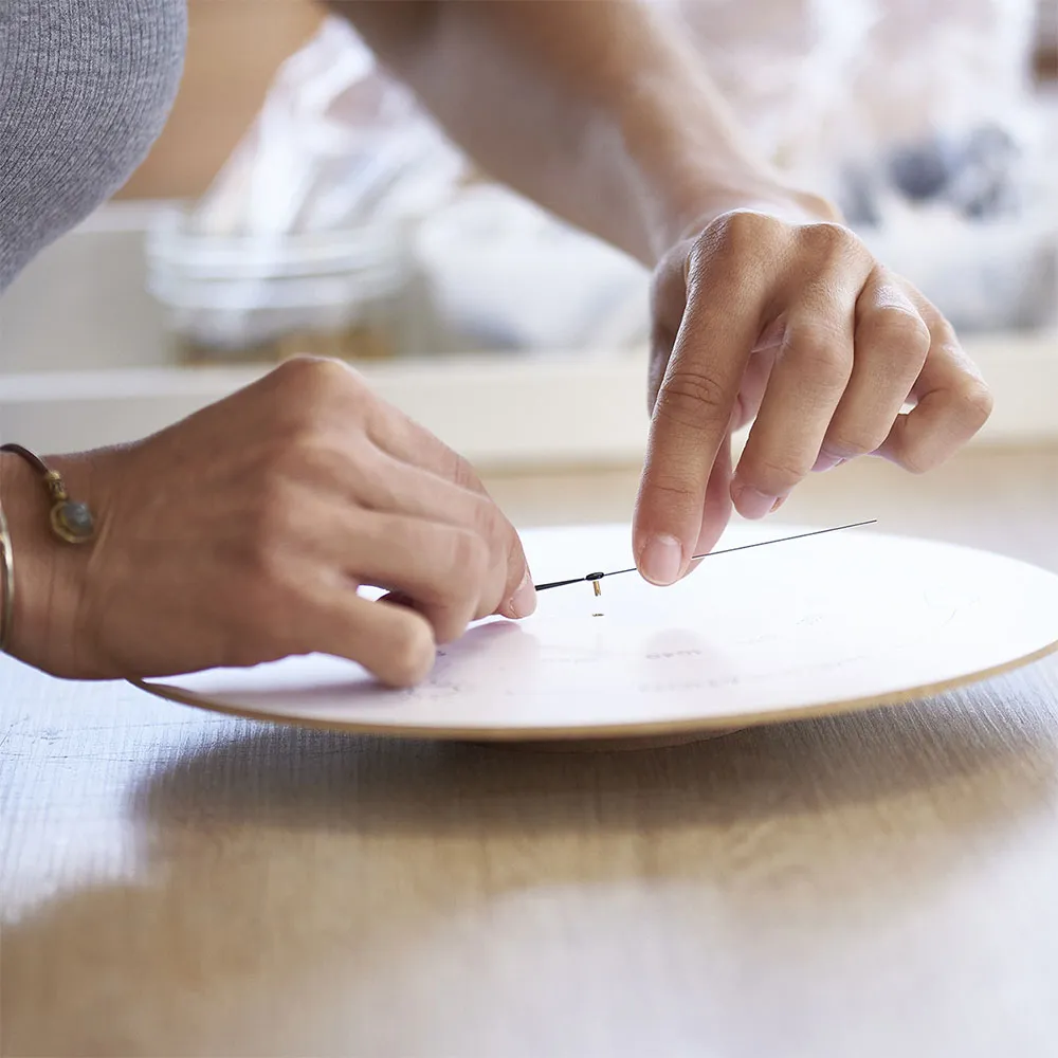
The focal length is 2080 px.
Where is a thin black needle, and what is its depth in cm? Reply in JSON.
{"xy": [713, 553], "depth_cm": 50.9}
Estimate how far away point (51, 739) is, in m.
0.461
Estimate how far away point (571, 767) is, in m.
0.428
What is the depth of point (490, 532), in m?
0.440
